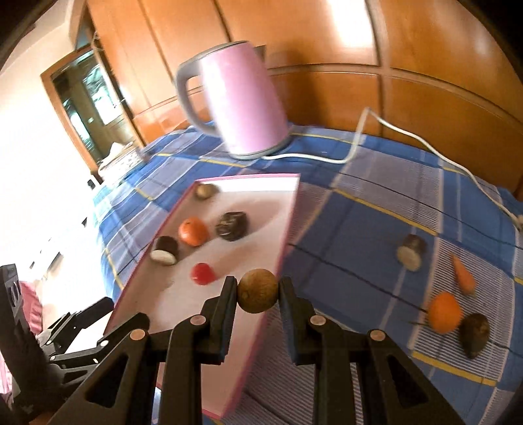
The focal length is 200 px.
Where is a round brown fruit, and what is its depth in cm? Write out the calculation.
Pixel: (257, 295)
Endpoints: (257, 268), (257, 313)
Size in pixels = 313 - 268 = 45 px
Physical size ≈ 2.6 cm
Distance from the camera = focal length · physical size / size in pixels = 200 · 2.6 / 45 = 11.6 cm
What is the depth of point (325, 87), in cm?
35.0
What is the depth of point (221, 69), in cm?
26.3
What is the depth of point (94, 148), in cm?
282.3
